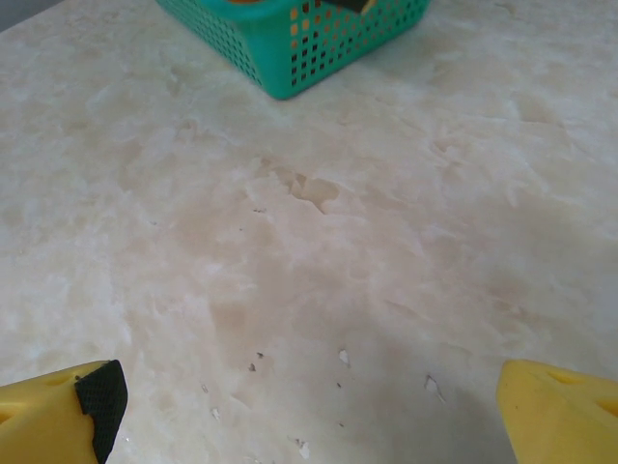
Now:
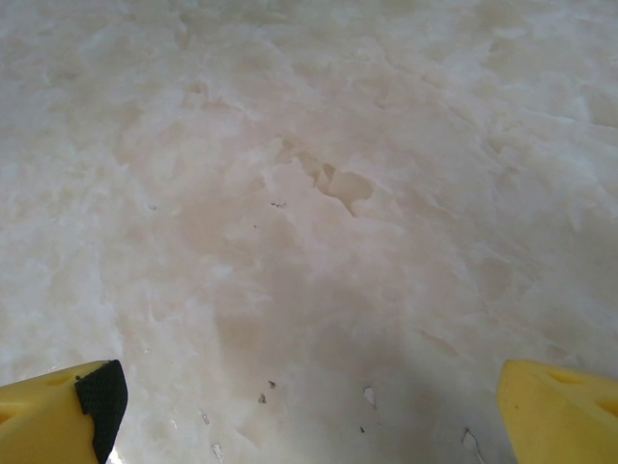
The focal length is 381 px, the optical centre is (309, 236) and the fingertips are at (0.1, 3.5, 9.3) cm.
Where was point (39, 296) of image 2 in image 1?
[59, 303]
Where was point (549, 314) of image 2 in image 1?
[494, 276]
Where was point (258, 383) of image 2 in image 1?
[248, 355]
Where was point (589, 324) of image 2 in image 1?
[529, 281]
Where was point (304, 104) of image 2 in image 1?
[278, 129]
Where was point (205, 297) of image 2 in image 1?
[200, 290]
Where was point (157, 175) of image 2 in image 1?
[156, 197]
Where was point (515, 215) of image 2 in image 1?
[460, 199]
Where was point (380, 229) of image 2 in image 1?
[347, 221]
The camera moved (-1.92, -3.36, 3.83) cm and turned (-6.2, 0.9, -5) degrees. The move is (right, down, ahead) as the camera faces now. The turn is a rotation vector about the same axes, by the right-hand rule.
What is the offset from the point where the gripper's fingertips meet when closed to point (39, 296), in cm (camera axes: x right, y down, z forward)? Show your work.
Same point in image 1: (59, 303)
Lens distortion: small
Corrected for the turn = (59, 303) rotated by (6.2, -0.9, 5) degrees = (50, 239)
Disparity in y = 239 − 296 = -57 px
Pixels from centre = 239 − 236 = 3 px
Depth = (focal length × move down − pixels from centre × move ahead) ÷ disparity = (381 × (-3.36) − 3 × 3.83) ÷ (-57) = (-1280.16 − 11.49) ÷ (-57) = -1291.65 ÷ (-57) = 22.7 cm
Right of the camera ≈ -16.3 cm
Down from the camera ≈ 3.6 cm
From the fingertips = (right, down, depth) − fingertips = (-16.3, 3.6, 22.7) − (0.1, 3.5, 9.3) = (-16.4, 0.1, 13.4) cm
Would closing now pinch that exact spot? no
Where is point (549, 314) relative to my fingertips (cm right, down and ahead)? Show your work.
Same point in image 1: (494, 276)
Lens distortion: small
Corrected for the turn = (494, 276) rotated by (6.2, -0.9, 5) degrees = (483, 250)
Disparity in x = 483 − 549 = -66 px
Pixels from centre = 483 − 309 = 174 px
Depth = (focal length × move right − pixels from centre × move ahead) ÷ disparity = (381 × (-1.92) − 174 × 3.83) ÷ (-66) = (-731.52 − 666.42) ÷ (-66) = -1397.94 ÷ (-66) = 21.2 cm
Right of the camera ≈ 13.6 cm
Down from the camera ≈ 4.4 cm
From the fingertips = (right, down, depth) − fingertips = (13.6, 4.4, 21.2) − (0.1, 3.5, 9.3) = (13.5, 0.9, 11.9) cm
Would closing now pinch that exact spot? no
